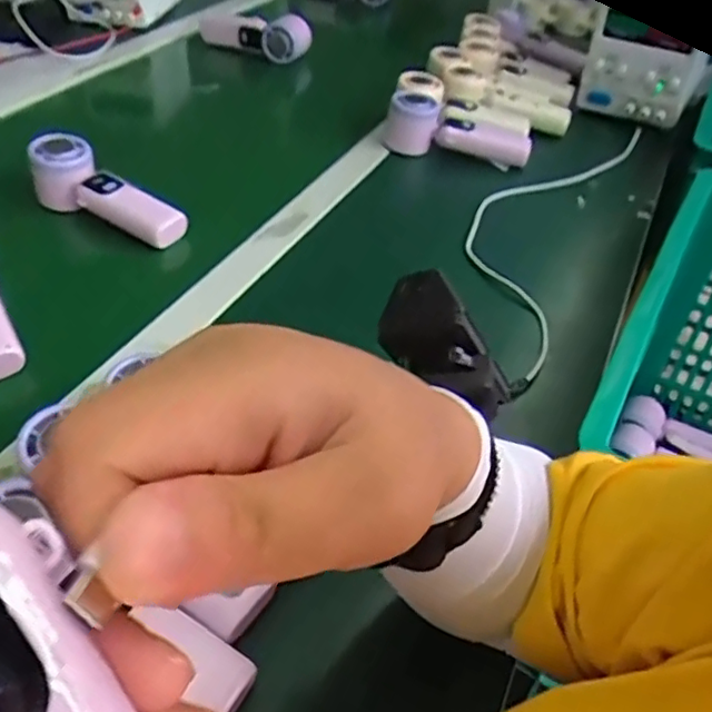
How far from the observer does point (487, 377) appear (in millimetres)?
243

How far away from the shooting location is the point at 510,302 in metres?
0.605

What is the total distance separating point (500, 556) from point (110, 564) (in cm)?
19.8

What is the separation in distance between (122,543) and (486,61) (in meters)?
0.991

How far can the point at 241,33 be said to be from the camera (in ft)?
3.428

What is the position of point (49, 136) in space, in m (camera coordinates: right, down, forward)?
(-0.291, -0.209, 0.640)

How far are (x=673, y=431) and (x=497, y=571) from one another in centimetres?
63.1

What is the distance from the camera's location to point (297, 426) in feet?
0.443

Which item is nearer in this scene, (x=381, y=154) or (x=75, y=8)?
(x=381, y=154)

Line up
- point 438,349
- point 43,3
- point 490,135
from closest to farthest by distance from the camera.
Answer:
point 438,349
point 490,135
point 43,3

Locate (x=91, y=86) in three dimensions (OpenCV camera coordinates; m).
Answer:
(-0.444, -0.453, 1.131)

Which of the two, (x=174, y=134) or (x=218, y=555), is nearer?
(x=218, y=555)

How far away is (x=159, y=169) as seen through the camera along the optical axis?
4.027ft

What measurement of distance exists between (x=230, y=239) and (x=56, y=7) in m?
0.471

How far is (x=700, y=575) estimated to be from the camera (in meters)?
0.229

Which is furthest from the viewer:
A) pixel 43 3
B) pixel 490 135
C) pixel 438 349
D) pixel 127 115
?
pixel 127 115

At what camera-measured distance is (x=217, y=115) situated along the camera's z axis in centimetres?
114.6

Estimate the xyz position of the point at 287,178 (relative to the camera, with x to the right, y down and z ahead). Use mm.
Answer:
(-126, -327, 1240)

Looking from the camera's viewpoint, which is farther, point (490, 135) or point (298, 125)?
point (298, 125)

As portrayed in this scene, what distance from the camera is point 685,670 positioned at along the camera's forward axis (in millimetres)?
212

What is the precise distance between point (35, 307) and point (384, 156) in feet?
1.666

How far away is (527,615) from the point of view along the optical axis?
11.36 inches

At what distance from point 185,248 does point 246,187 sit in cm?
65.0
